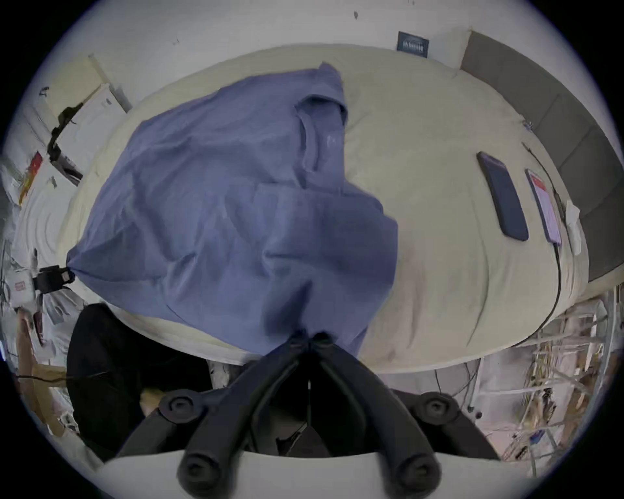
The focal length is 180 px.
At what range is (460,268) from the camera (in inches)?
5.81

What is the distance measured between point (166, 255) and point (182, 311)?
6.6cm

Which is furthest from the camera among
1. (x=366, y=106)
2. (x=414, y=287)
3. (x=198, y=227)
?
(x=366, y=106)

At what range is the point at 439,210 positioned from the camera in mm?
168

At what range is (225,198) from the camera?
0.568 feet

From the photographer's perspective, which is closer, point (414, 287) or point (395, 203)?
point (414, 287)

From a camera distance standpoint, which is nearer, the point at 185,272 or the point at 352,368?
the point at 352,368

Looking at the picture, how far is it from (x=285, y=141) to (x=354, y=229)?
132 mm

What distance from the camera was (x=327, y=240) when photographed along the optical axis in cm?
15.5

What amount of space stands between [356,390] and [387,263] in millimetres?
117

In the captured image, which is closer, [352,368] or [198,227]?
[352,368]

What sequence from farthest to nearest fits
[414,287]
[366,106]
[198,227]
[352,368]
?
[366,106], [198,227], [414,287], [352,368]

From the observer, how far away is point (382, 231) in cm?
15.5

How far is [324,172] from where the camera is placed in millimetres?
177

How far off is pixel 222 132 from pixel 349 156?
0.588 ft

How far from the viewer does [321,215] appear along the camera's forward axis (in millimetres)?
161

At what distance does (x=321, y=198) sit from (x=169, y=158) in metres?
0.252

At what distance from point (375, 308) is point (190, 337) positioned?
19.5cm

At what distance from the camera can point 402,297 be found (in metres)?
0.147

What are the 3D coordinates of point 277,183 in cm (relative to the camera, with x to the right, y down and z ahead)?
(-3.4, -6.6, 17.3)

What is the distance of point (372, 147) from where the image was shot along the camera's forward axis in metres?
0.198

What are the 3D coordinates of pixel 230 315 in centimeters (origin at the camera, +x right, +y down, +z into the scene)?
(-7.3, 5.9, 14.8)

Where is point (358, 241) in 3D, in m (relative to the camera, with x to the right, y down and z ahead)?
(0.039, -0.007, 0.152)
